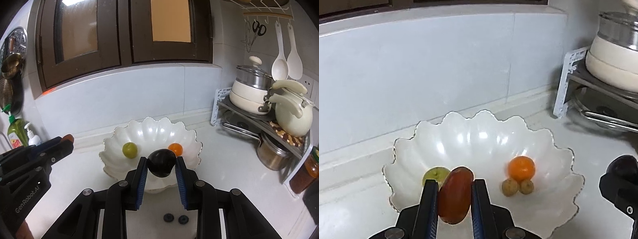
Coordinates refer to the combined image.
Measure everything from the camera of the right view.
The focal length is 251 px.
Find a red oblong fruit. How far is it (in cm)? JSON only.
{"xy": [455, 201], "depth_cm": 11.4}
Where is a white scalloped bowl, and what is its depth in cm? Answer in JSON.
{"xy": [542, 148], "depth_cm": 40.8}
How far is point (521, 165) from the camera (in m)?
0.38
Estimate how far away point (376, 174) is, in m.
0.42
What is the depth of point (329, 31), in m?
0.30
